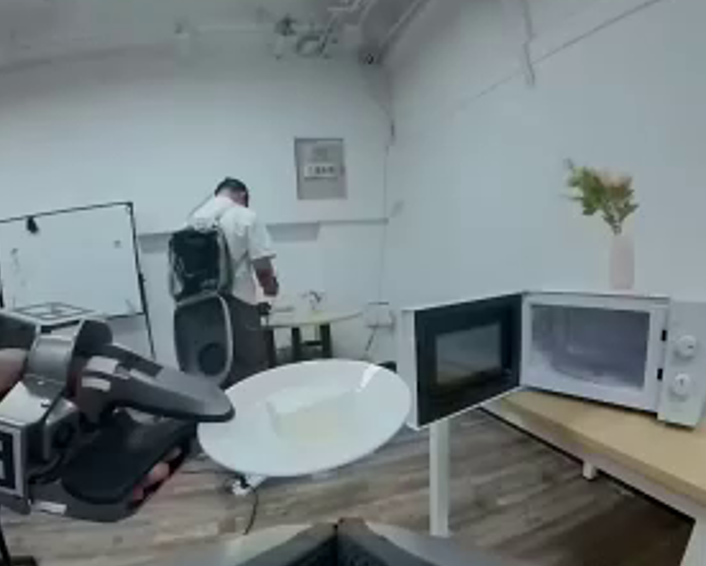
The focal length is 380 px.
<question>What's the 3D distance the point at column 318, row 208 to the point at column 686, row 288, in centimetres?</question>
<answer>around 287.3 centimetres</answer>
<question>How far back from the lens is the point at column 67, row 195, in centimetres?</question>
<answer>around 276.1 centimetres</answer>
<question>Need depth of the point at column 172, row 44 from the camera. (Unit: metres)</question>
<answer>around 3.006 metres</answer>
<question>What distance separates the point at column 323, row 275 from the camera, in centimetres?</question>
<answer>around 357.4 centimetres</answer>
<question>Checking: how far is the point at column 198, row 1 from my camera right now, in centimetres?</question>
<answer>around 260.8 centimetres</answer>
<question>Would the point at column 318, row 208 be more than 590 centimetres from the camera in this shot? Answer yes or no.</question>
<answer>no</answer>
